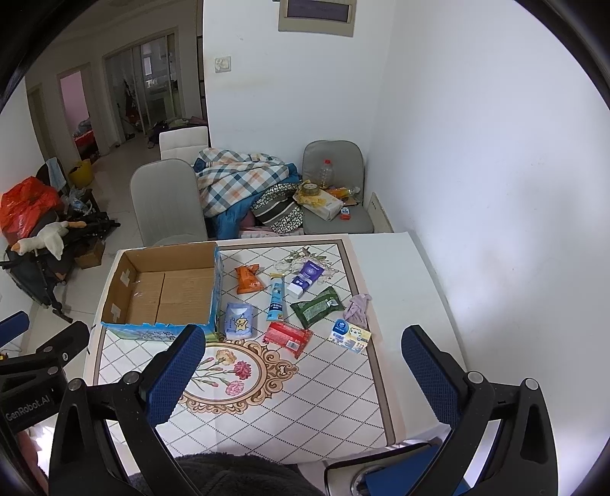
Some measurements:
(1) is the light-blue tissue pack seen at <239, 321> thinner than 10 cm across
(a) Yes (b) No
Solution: a
